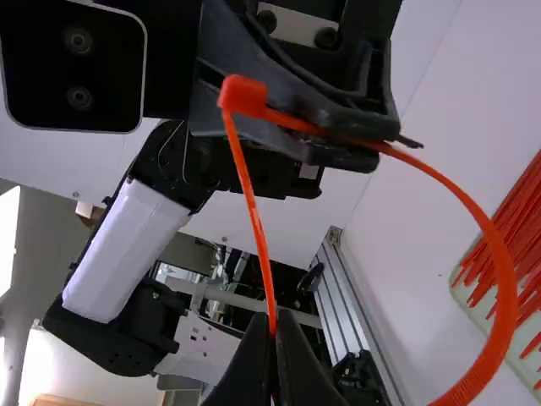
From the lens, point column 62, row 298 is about 320 mm away.
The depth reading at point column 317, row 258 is 925 mm.
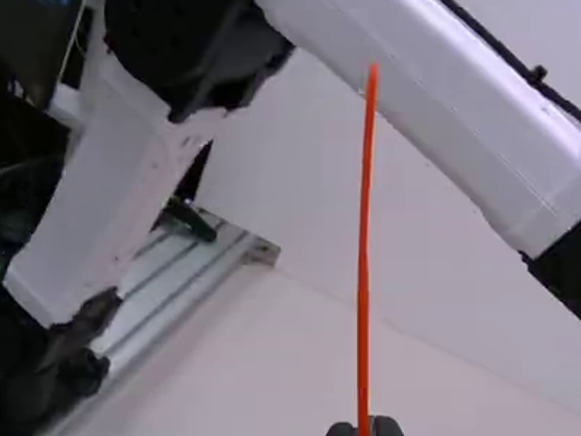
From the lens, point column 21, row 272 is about 404 mm away.
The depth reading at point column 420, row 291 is 864 mm.
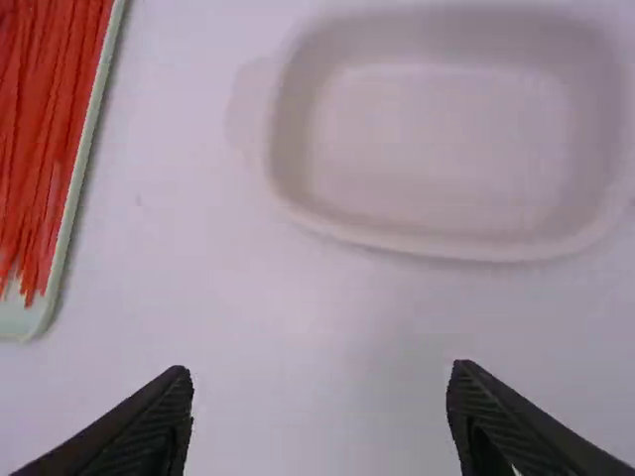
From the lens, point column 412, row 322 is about 235 mm away.
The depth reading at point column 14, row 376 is 294 mm.
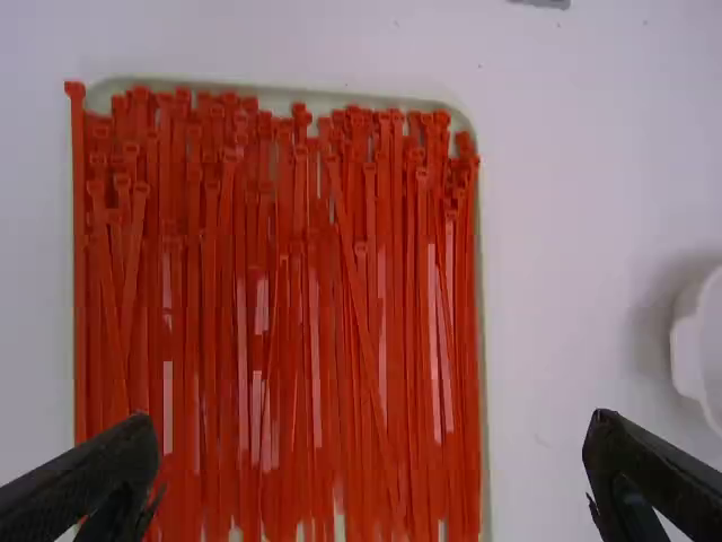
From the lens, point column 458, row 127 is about 327 mm away.
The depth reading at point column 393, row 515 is 299 mm.
